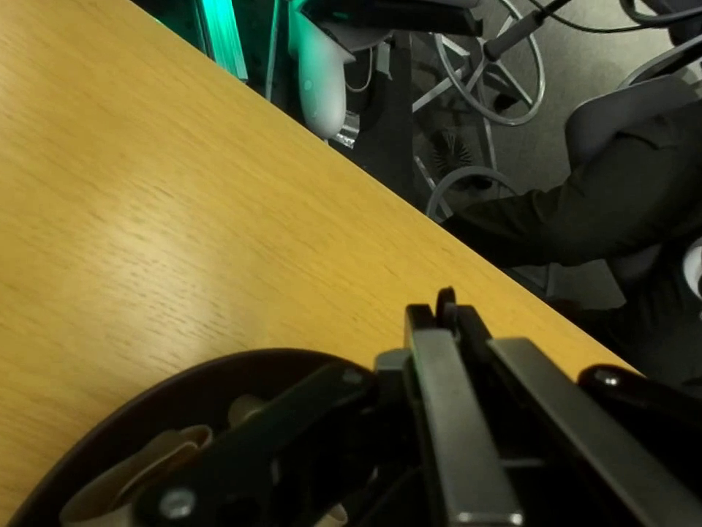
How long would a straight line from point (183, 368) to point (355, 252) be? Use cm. 10.8
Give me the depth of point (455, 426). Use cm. 9.4
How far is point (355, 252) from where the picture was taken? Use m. 0.286
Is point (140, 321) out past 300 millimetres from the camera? no
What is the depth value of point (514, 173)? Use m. 1.993
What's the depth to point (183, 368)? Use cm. 22.3
